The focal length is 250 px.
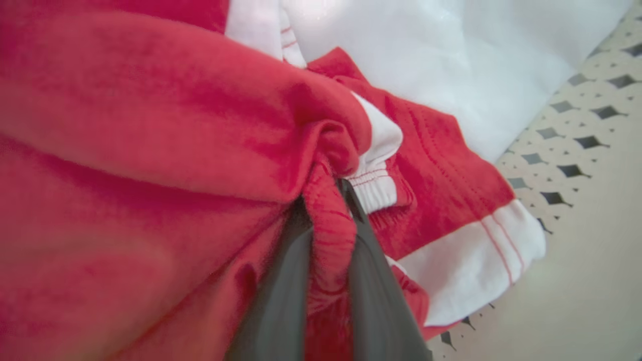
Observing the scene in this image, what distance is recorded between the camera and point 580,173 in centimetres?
9.3

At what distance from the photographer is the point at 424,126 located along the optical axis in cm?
11.2

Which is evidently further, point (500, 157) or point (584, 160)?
point (500, 157)

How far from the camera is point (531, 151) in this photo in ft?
0.366

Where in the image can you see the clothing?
(150, 126)

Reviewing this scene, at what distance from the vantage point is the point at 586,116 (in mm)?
96

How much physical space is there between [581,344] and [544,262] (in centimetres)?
2.9

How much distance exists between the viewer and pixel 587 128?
0.094 m

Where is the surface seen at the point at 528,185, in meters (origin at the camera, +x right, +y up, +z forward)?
(0.094, -0.006, 0.108)

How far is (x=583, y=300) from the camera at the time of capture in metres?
0.080

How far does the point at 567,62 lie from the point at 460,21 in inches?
2.05

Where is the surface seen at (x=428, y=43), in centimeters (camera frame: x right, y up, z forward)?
(5.2, 6.3, 11.7)

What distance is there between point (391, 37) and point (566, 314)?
13.4cm

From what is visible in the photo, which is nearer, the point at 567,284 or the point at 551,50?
the point at 567,284

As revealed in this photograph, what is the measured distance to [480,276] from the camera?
9.2cm

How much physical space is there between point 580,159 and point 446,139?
0.169ft

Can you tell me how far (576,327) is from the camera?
3.10 inches

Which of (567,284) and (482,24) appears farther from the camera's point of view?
(482,24)
